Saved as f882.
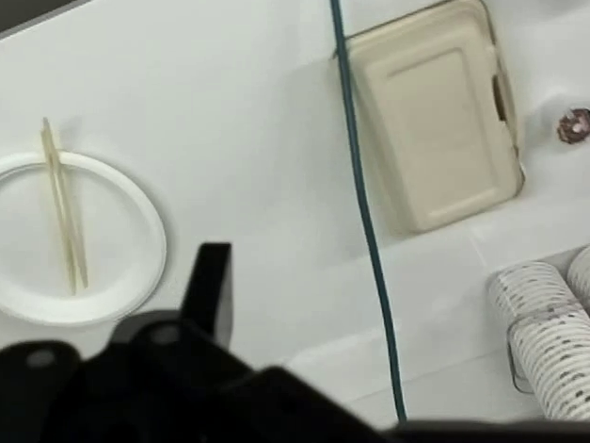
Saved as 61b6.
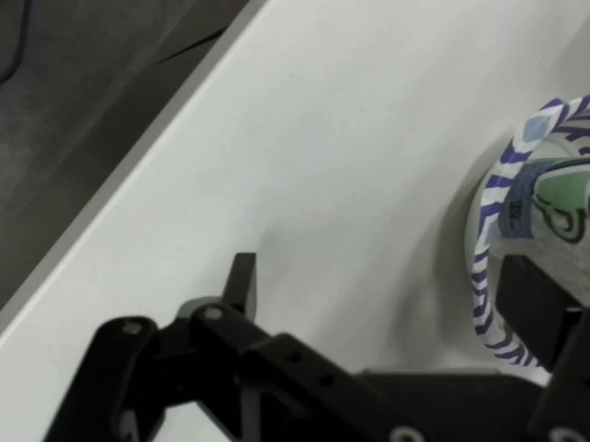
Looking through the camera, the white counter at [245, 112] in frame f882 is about 0.704 meters away.
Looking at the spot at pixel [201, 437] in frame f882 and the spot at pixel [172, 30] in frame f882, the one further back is the spot at pixel [172, 30] in frame f882.
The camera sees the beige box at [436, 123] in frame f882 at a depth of 0.649 meters.
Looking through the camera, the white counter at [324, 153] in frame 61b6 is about 0.198 meters away.
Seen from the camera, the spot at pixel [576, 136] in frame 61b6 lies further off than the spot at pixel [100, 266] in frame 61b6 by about 0.081 meters.
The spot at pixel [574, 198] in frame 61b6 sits 0.194 meters from the camera.
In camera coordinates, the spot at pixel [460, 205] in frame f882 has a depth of 0.700 meters.
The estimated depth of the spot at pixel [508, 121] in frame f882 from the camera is 0.670 meters.
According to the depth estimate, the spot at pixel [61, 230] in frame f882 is 0.749 meters from the camera.
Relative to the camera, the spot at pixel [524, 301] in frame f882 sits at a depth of 0.782 meters.
